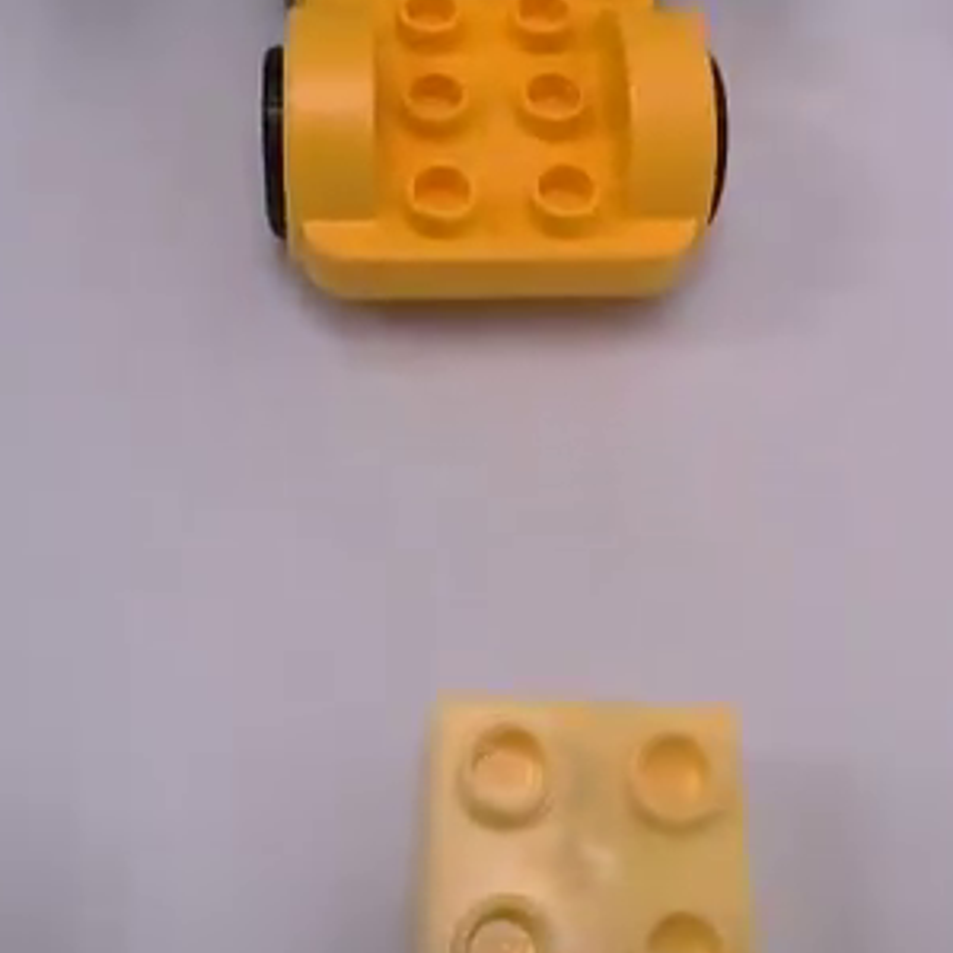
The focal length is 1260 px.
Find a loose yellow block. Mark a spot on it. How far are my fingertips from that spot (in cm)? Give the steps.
Where the fingertips would meet: at (500, 766), depth ~ 9.5 cm
Loose yellow block: at (584, 887), depth ~ 11.8 cm
Ahead = object depth - fingertip depth = 11.8 - 9.5 = 2.3 cm
Right of the fingertips ~ 0.8 cm
Down from the fingertips ~ 2.0 cm
Total distance = sqrt(ahead**2 + right**2 + down**2) = sqrt(2.3**2 + 0.8**2 + 2.0**2) = 3.2 cm
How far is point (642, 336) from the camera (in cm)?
17.7
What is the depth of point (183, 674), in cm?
14.7
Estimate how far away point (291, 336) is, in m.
0.173
